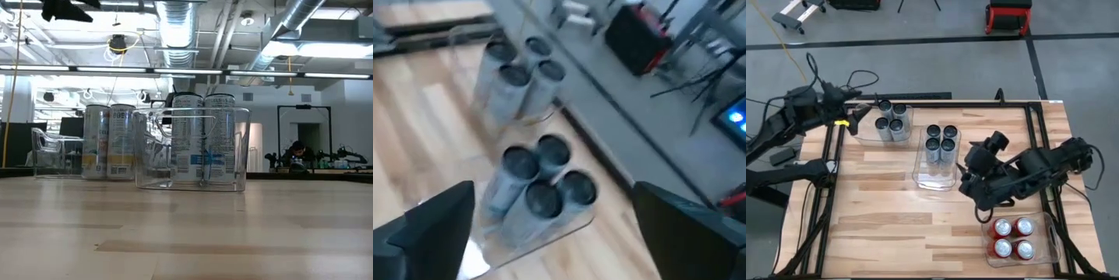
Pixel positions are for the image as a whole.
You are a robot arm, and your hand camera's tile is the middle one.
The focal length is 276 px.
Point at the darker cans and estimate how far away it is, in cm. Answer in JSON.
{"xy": [537, 183], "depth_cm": 36.0}
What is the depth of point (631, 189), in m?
0.59
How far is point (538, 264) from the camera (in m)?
0.46
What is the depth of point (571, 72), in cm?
225.2
